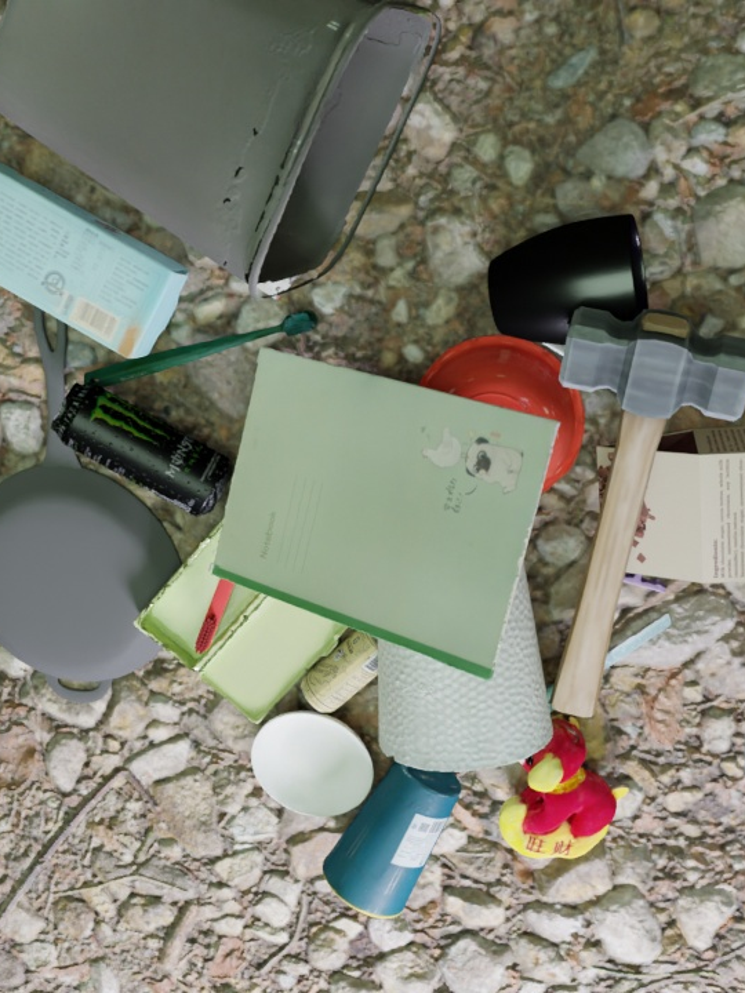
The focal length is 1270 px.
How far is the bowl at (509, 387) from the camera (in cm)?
93.2
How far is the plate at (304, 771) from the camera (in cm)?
105.5
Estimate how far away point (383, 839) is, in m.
1.003
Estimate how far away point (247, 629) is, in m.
0.996
